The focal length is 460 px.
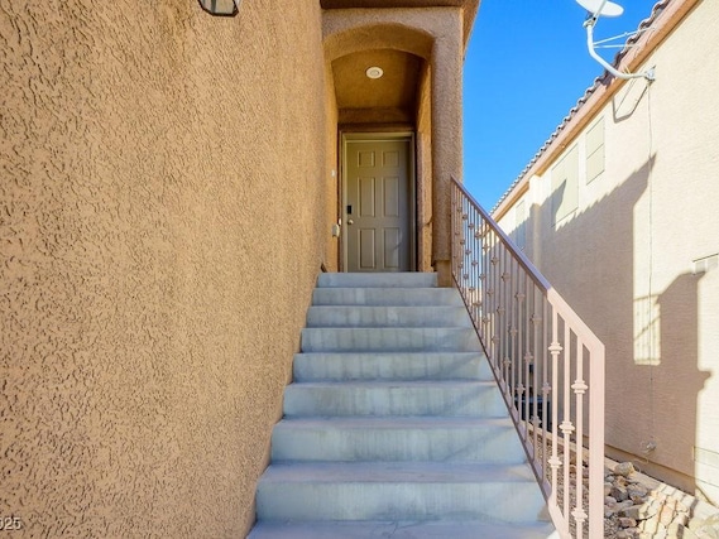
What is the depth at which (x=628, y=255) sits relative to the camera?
5026 millimetres

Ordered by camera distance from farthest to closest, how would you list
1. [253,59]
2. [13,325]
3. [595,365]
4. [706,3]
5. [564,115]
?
[564,115] → [706,3] → [253,59] → [595,365] → [13,325]

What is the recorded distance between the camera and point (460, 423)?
2325mm

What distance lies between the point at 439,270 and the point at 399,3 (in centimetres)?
235

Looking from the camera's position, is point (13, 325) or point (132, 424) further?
point (132, 424)

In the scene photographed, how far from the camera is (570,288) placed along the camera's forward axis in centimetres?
653

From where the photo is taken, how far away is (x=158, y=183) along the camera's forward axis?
1.07 meters

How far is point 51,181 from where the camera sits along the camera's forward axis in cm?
71

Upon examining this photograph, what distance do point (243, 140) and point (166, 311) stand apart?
0.85 m

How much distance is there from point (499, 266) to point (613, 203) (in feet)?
11.2

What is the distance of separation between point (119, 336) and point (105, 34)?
571 millimetres

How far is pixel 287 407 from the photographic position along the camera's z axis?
8.28ft

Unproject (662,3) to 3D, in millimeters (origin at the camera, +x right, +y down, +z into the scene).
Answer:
(2728, -2400, 4187)

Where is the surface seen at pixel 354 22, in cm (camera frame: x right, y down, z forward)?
(-5, -218, 407)

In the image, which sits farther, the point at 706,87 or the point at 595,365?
the point at 706,87

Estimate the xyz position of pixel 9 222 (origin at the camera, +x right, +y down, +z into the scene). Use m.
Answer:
(-0.49, -0.06, 0.63)

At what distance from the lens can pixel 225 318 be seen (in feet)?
5.00

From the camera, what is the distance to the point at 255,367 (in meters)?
1.93

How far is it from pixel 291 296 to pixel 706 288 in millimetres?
3344

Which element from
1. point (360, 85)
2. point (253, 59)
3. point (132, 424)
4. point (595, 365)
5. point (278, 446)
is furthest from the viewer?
point (360, 85)

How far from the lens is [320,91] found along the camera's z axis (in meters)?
4.13

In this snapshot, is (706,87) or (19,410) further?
(706,87)

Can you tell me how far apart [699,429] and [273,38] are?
167 inches
